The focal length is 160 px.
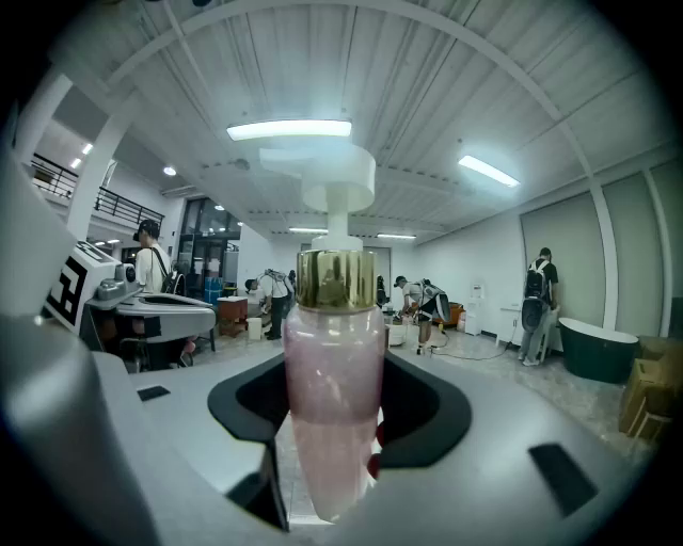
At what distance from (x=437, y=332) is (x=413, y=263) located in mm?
3258

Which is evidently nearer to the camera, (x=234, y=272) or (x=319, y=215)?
(x=319, y=215)

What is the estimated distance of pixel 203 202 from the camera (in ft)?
19.605

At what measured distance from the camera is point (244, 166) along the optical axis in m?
1.583

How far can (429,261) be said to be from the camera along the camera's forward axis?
5.271 m

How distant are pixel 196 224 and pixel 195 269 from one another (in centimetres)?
209.6

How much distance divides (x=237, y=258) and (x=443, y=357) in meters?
7.289

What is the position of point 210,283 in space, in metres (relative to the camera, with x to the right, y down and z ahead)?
(-4.406, 0.406, 4.576)

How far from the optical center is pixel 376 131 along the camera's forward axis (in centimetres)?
152.5

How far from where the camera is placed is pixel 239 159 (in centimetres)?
146.9

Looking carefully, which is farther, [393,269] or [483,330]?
[393,269]

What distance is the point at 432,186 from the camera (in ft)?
7.341

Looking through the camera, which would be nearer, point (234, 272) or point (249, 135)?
point (249, 135)

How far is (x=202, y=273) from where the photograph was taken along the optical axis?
578.0cm

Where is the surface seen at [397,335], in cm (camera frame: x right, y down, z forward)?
(107.5, 123.6, 288.8)

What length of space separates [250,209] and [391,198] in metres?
3.395

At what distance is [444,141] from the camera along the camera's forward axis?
1.485 m
